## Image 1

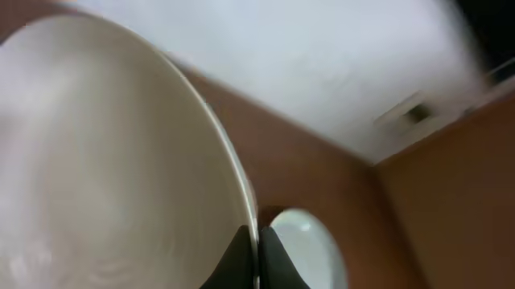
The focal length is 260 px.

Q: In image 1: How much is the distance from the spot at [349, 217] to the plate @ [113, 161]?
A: 23.4in
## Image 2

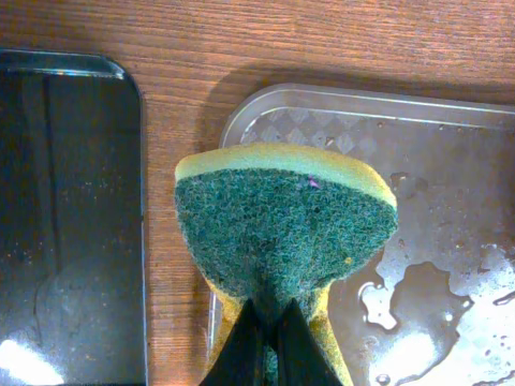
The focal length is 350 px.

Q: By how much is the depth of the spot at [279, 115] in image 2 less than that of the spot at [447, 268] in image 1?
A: 16.8in
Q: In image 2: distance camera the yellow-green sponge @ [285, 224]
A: 3.3in
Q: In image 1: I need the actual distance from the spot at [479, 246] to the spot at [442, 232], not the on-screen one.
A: 3.1in
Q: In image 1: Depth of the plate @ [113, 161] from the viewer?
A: 5.0in
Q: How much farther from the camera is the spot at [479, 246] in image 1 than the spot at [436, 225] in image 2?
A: 14.5in
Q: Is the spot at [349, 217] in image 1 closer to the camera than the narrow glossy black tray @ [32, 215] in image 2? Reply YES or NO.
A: NO
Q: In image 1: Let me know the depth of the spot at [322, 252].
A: 18.6in
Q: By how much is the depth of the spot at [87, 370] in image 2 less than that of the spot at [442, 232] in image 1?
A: 16.7in
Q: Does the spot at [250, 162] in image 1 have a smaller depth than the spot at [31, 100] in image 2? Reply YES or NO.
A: NO
